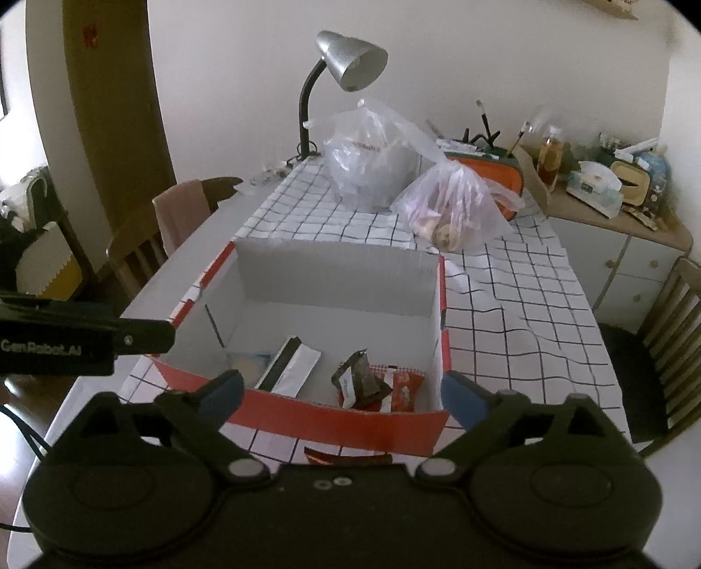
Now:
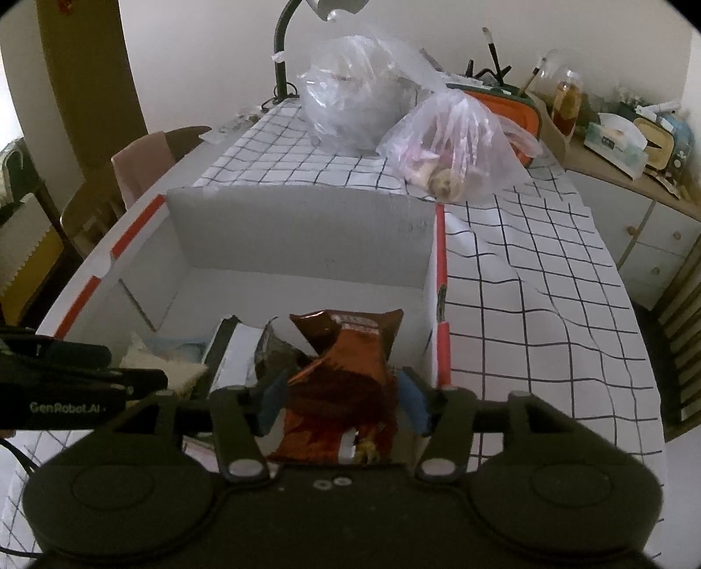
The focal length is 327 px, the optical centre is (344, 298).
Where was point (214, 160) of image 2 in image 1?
[253, 211]
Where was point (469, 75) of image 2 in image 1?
[465, 141]
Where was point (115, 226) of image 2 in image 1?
[171, 262]
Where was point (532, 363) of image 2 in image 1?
[511, 367]
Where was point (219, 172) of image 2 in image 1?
[258, 222]
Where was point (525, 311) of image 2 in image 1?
[506, 331]
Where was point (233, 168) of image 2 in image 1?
[270, 219]
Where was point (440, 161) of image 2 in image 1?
[441, 218]
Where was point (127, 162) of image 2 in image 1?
[166, 205]
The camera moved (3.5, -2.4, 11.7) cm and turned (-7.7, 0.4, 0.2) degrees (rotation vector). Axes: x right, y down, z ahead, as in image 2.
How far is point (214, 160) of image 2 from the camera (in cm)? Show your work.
In image 1: (253, 211)
Lens distortion: too large to triangulate
Depth by eye ~ 56.7 cm
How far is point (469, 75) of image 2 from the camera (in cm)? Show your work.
In image 1: (465, 141)
Lens distortion: too large to triangulate
Depth by eye ~ 45.4 cm
